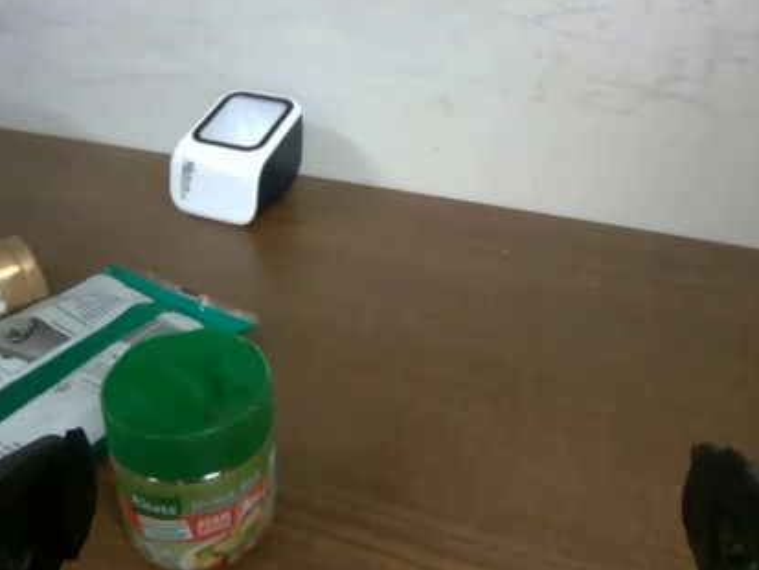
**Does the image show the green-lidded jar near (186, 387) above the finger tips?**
yes

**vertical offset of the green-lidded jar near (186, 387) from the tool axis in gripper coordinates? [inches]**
2.9 down

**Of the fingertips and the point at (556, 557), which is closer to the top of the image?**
the fingertips

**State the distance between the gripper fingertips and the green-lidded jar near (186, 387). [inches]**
6.3

